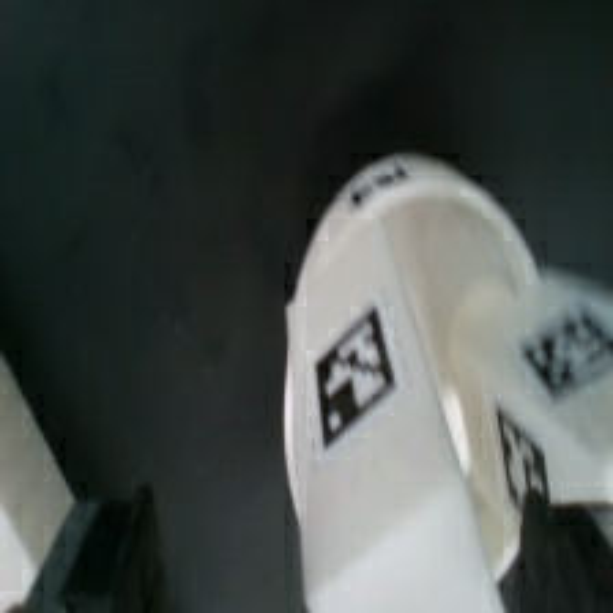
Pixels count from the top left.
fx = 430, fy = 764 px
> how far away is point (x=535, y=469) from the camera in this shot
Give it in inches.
5.0 in
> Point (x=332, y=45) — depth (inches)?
6.6 in
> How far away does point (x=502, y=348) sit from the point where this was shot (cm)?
14.1 cm
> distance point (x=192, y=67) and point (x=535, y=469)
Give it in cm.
14.2 cm
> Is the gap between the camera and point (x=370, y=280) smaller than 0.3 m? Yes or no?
Yes
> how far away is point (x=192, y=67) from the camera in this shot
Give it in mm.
167 mm
